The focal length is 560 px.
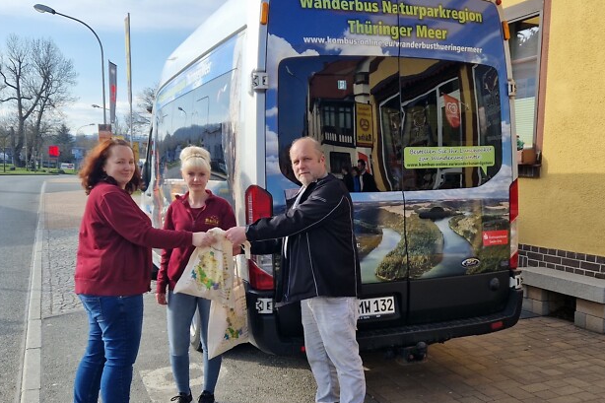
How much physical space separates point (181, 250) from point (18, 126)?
73104mm

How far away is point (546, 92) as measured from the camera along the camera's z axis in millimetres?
6091

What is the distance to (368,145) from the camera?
350 centimetres

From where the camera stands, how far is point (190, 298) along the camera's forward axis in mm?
3550

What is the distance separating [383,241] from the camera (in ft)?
11.6

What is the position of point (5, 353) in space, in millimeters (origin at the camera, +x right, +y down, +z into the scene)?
(-2629, 1343, 4901)

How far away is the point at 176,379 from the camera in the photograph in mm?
3648

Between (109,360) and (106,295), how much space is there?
399mm

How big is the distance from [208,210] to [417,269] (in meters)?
1.39

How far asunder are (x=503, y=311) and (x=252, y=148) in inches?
84.7

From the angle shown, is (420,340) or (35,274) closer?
(420,340)

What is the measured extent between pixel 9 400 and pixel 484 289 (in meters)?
3.44

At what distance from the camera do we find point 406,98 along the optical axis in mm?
3586

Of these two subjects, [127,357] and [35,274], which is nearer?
[127,357]

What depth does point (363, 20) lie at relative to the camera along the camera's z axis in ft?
11.4

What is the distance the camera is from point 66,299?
22.0ft

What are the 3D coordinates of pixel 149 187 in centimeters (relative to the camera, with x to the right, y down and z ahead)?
(-183, -16, 667)

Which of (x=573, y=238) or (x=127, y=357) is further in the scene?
(x=573, y=238)

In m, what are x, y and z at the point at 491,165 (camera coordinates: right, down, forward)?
(1.32, -0.25, 3.89)

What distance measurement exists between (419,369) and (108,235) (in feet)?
8.76

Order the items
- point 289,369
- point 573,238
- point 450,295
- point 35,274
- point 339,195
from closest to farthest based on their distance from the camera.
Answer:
point 339,195 < point 450,295 < point 289,369 < point 573,238 < point 35,274

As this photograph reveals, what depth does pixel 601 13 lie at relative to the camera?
215 inches

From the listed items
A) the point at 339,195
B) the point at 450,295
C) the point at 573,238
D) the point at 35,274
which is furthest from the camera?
the point at 35,274
